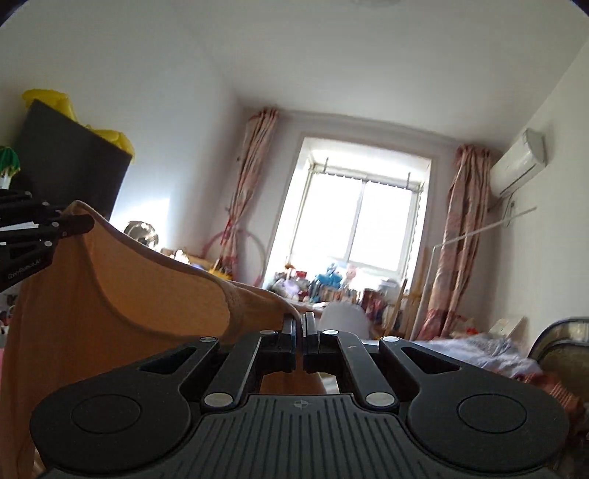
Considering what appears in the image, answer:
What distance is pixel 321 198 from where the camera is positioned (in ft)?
11.516

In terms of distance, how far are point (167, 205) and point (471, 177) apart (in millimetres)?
2899

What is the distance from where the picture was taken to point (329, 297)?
3.248m

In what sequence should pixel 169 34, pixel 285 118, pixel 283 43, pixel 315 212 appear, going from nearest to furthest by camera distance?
pixel 169 34, pixel 283 43, pixel 285 118, pixel 315 212

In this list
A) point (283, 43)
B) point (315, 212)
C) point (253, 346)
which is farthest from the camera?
point (315, 212)

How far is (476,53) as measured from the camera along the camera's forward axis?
4.360 ft

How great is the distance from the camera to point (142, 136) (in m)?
1.724

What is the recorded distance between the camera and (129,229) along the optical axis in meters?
1.474

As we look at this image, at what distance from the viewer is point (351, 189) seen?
342.0 cm

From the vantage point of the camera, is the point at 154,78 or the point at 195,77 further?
the point at 195,77

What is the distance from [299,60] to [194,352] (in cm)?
264.5

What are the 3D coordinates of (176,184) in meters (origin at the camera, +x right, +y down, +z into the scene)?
(-1.132, -0.633, 2.281)

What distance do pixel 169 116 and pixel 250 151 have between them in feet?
3.458

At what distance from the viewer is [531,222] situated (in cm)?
161.8

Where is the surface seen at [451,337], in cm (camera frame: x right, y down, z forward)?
(125.1, 69.6, 198.3)

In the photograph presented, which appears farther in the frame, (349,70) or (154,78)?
(349,70)

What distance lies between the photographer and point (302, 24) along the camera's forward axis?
5.317 feet

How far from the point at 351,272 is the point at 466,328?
1.579 m

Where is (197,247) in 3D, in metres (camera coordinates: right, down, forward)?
(-1.119, -0.071, 2.850)

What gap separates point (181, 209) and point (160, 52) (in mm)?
1480

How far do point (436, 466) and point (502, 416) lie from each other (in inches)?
0.88

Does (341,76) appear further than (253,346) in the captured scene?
Yes

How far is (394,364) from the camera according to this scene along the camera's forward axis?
0.247ft
